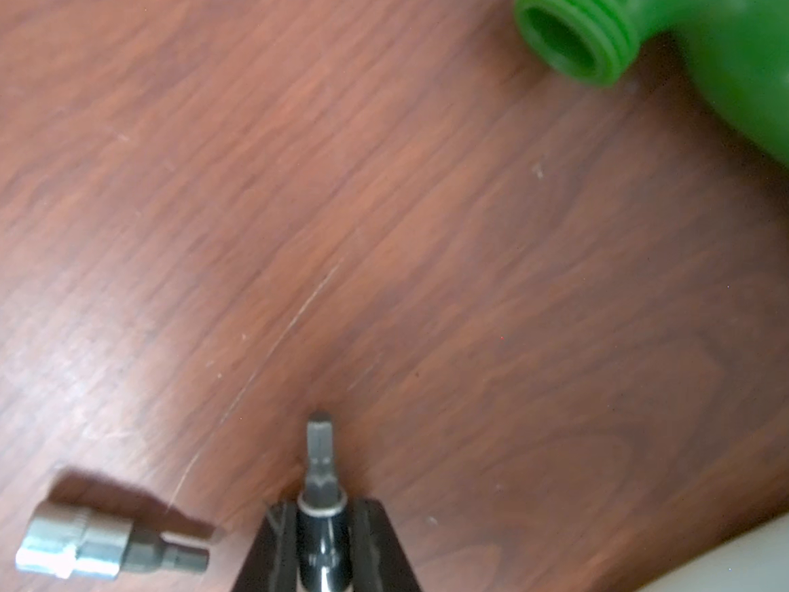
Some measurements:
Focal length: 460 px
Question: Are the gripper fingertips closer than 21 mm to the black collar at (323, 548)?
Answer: yes

